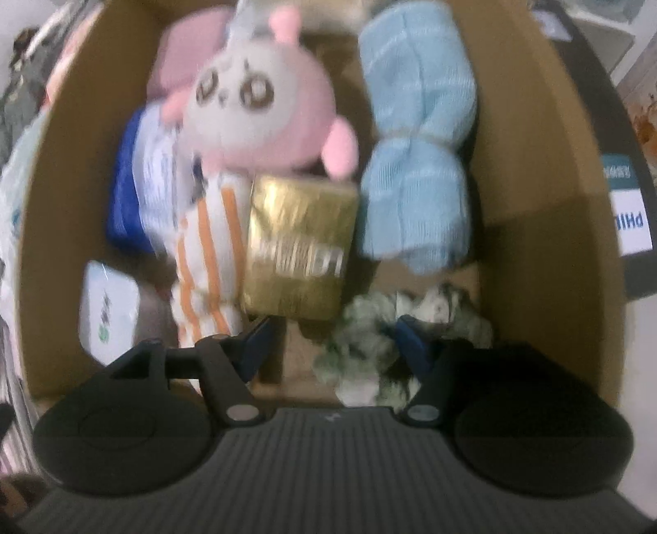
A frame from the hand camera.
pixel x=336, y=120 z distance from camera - 0.162 m.
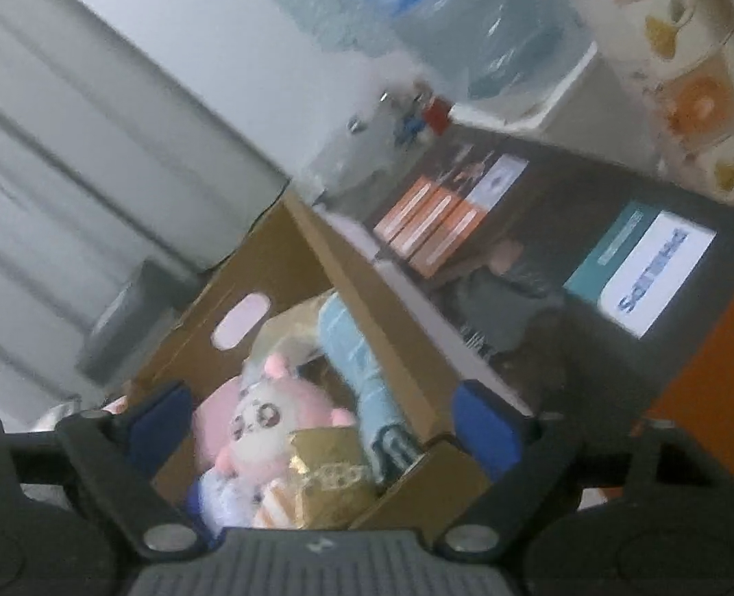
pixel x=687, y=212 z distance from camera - 0.340 m.
